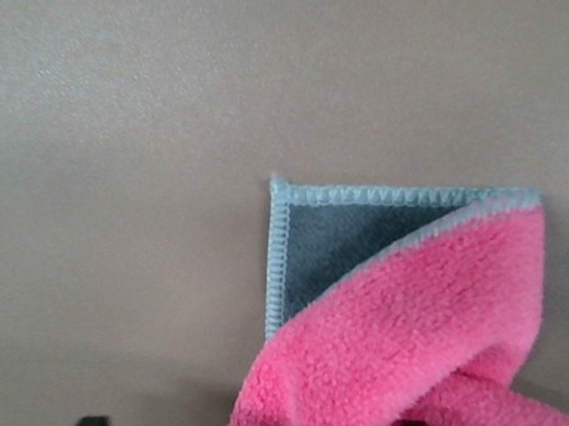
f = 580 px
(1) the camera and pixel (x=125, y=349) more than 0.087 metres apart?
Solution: yes
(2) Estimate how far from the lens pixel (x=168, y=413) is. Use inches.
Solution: about 7.8 inches
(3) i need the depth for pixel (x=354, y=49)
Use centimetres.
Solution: about 18.2 centimetres
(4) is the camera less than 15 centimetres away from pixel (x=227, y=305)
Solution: no
